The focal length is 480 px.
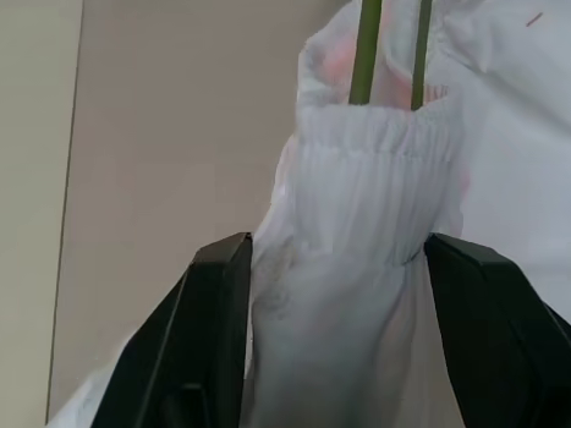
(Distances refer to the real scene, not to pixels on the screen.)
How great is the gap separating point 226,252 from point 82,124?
0.862ft

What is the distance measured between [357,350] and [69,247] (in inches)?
8.78

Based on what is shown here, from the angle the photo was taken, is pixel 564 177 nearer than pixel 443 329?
No

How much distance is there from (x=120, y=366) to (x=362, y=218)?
4.5 cm

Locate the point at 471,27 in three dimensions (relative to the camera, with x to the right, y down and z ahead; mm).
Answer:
(87, -88, 225)

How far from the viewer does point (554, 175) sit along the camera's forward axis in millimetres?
202

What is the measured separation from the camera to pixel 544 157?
205 mm

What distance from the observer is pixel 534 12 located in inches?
8.50

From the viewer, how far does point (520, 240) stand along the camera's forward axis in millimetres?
195

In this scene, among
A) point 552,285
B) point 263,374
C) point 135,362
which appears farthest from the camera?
point 552,285

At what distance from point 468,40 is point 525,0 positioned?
29 millimetres

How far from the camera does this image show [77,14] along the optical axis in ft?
1.142

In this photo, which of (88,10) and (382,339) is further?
(88,10)

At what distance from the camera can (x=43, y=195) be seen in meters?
0.290

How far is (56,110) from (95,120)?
3.6cm

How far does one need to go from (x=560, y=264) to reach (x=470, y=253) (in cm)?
13.5

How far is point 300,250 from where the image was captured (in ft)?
0.286

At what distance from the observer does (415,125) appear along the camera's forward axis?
0.083 metres

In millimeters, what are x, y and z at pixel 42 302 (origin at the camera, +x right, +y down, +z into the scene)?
(-131, 48, 257)

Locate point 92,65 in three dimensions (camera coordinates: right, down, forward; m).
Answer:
(-0.129, -0.099, 0.322)

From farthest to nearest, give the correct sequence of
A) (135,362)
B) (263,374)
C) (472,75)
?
(472,75), (263,374), (135,362)

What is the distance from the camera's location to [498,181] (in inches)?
8.10

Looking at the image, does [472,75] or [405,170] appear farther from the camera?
[472,75]
